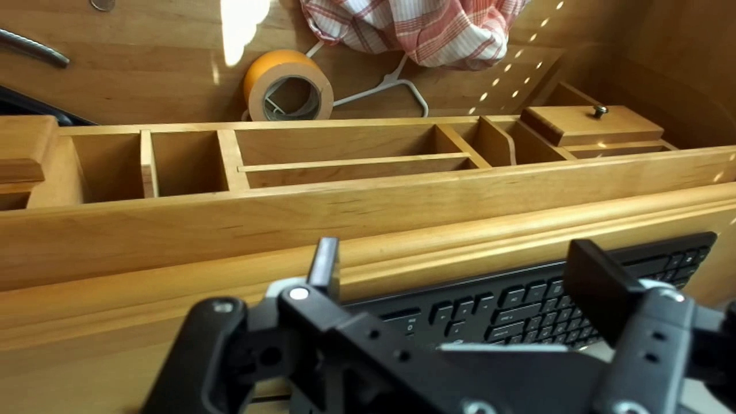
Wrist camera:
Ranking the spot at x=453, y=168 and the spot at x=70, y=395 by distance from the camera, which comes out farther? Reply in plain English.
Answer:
Comparing how far the spot at x=453, y=168 and the spot at x=70, y=395 are from the camera, the farther is the spot at x=453, y=168.
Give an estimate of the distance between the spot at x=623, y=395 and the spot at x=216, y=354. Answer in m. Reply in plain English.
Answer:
The spot at x=216, y=354 lies at a distance from the spot at x=623, y=395 of about 0.078 m.
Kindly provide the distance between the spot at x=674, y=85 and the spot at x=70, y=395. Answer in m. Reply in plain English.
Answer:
From the spot at x=674, y=85 to the spot at x=70, y=395 it is 0.893 m.
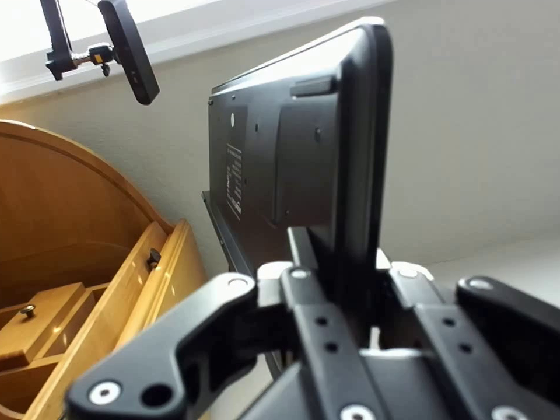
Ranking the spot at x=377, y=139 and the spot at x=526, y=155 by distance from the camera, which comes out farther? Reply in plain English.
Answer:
Comparing how far the spot at x=377, y=139 and the spot at x=526, y=155 are from the camera, the farther is the spot at x=526, y=155.
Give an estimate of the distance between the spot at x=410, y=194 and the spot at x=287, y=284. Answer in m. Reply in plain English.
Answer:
The spot at x=287, y=284 lies at a distance from the spot at x=410, y=194 of about 0.873 m.
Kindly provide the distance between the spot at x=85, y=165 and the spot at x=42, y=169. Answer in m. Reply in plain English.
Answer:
From the spot at x=85, y=165 to the spot at x=42, y=169 it is 0.082 m.
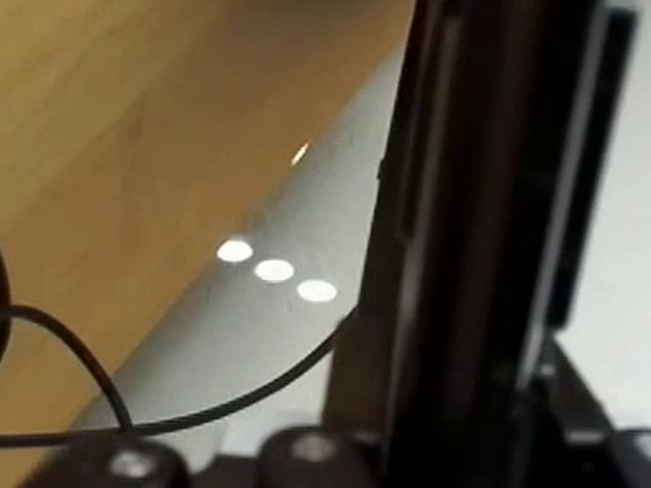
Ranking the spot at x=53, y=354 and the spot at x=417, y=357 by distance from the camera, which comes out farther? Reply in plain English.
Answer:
Comparing how far the spot at x=53, y=354 and the spot at x=417, y=357 are from the camera, the farther is the spot at x=53, y=354.
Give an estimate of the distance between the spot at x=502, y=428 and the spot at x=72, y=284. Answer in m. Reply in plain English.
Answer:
The spot at x=72, y=284 lies at a distance from the spot at x=502, y=428 of about 0.281 m.
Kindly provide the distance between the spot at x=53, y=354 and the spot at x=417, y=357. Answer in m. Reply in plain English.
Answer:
From the spot at x=53, y=354 to the spot at x=417, y=357 it is 0.287 m.
